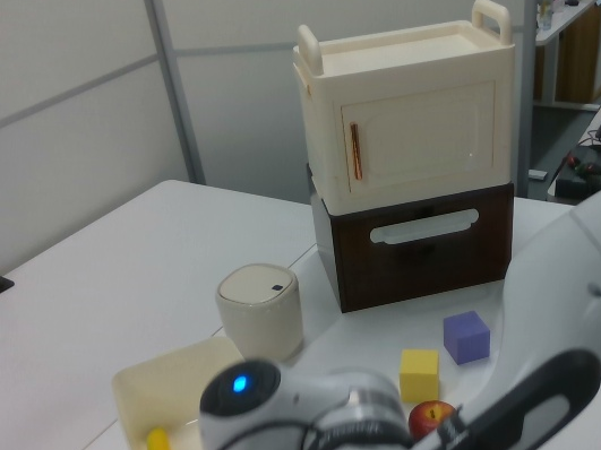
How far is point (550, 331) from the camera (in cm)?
49.6
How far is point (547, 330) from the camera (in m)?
0.497
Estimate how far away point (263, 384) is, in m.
0.556
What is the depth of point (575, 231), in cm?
51.8
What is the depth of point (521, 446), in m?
0.502
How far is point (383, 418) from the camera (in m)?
0.567
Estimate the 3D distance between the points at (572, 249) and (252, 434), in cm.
28.4
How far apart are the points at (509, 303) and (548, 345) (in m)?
0.050
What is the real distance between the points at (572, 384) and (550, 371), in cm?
2.0
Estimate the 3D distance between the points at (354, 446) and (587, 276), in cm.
21.9
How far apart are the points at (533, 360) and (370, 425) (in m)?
0.145
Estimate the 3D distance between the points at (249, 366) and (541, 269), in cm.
25.1
